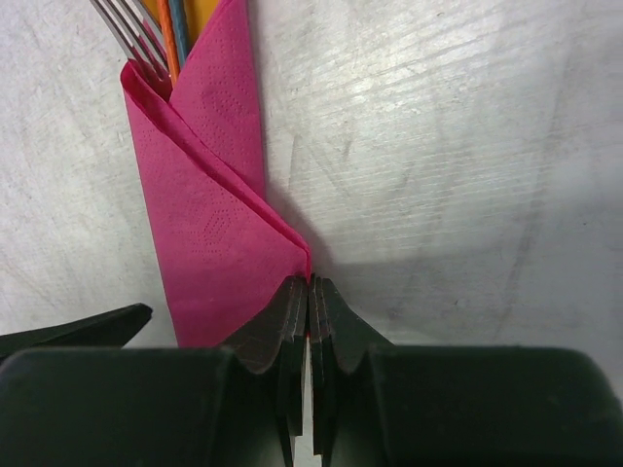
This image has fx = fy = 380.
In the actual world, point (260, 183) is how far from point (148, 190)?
Straight line: 5.0 centimetres.
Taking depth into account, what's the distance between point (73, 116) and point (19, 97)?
Around 4.9 centimetres.
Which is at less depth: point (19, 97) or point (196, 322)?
Should be point (196, 322).
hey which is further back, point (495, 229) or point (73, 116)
Probably point (73, 116).
